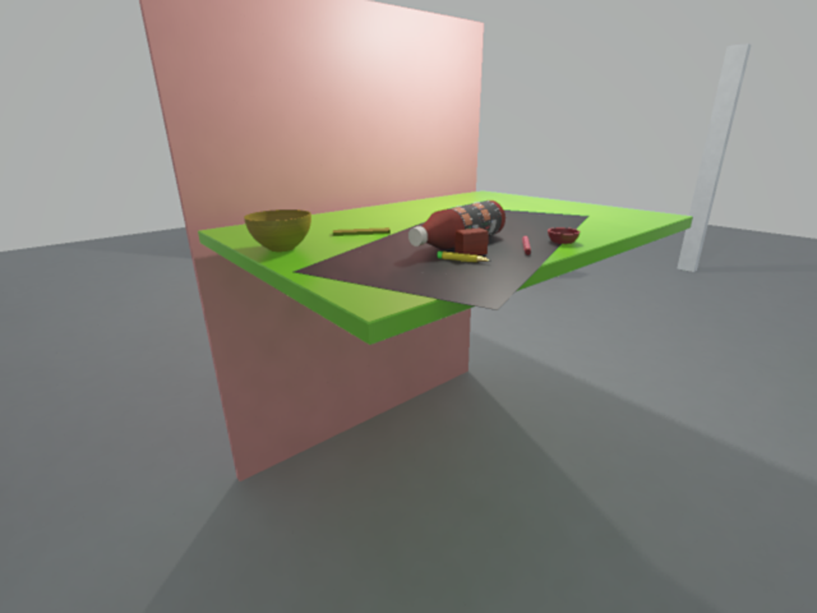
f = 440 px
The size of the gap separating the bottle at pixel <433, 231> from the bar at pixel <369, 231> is 12.8 cm.
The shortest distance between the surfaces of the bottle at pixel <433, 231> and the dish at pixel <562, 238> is 8.0 cm.
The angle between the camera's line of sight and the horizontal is 22°.
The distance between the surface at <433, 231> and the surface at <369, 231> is 20.8 cm.
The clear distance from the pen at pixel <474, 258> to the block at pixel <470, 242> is 1.1 cm.
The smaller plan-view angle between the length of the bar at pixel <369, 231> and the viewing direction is 83°.
